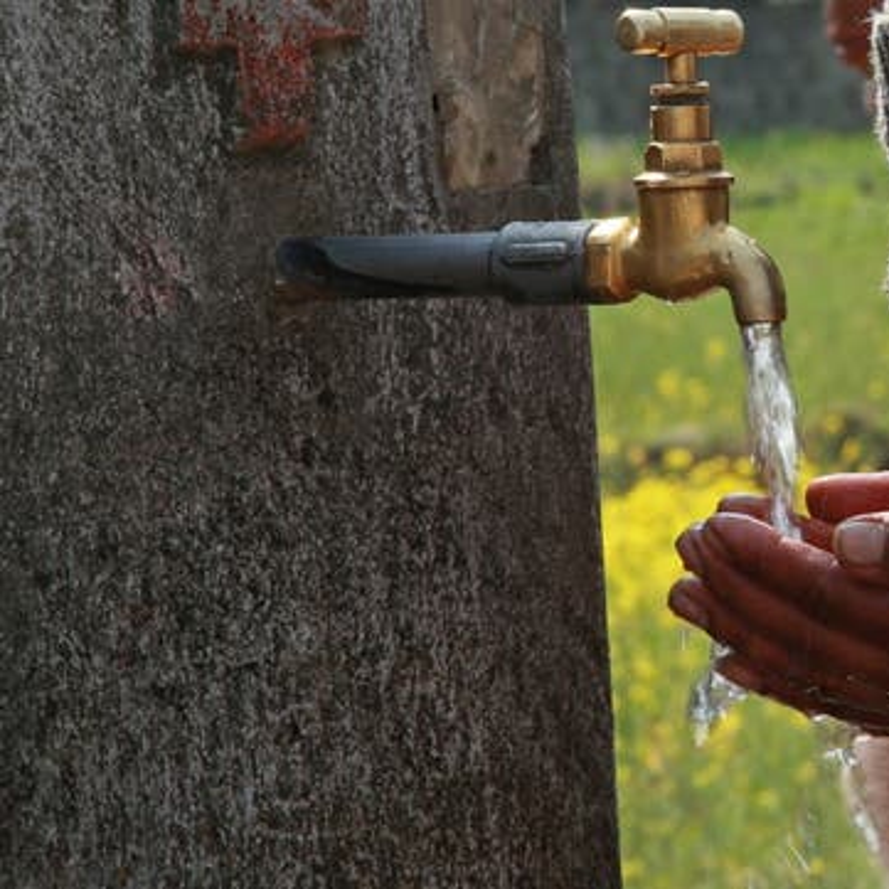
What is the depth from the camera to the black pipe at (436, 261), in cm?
471.9
